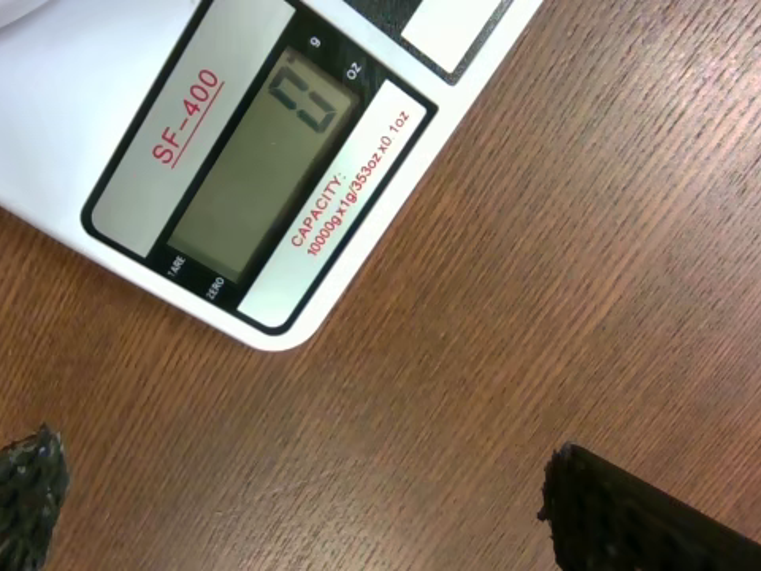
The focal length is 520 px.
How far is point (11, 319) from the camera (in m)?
0.143
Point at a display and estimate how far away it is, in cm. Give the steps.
Pixel: (294, 119)
Edges: (206, 264), (324, 74)
Span in the image = √((324 - 206)² + (264 - 74)²) = 224 px
Actual span ≈ 5.1 cm
Distance from the camera = focal length · actual span / span in the image = 520 · 5.1 / 224 = 11.8 cm
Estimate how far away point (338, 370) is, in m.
0.150
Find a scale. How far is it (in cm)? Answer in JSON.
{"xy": [206, 135], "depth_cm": 11.5}
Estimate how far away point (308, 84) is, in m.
0.115
